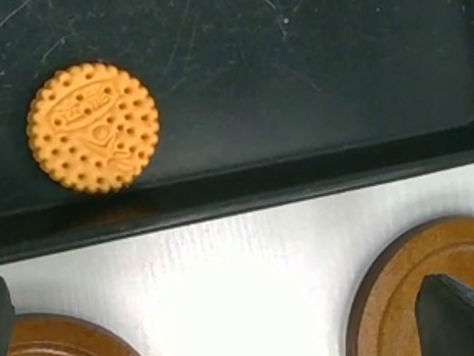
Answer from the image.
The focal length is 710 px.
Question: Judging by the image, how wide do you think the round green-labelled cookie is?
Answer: No round green-labelled cookie in view.

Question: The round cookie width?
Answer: About 0.048 metres.

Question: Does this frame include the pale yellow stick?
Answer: No.

